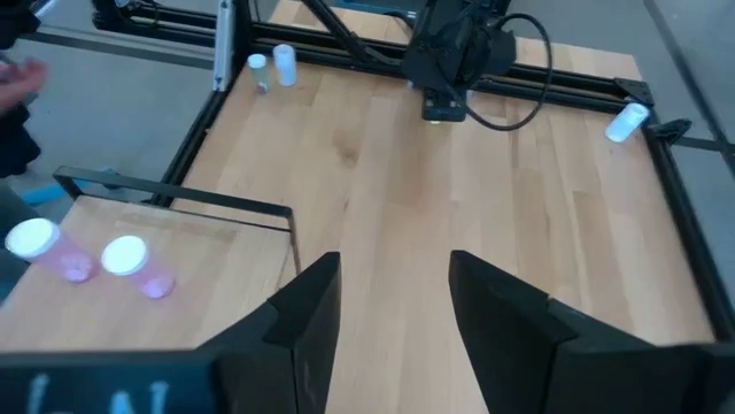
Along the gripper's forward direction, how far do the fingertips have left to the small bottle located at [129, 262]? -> approx. 117 millimeters
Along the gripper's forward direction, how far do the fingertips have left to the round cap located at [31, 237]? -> approx. 126 millimeters
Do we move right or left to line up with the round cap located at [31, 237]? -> left
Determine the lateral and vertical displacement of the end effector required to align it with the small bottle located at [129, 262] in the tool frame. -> 168 millimeters to the left; 67 millimeters down
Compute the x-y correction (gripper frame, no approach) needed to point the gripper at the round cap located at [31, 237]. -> 237 millimeters to the left; 53 millimeters down
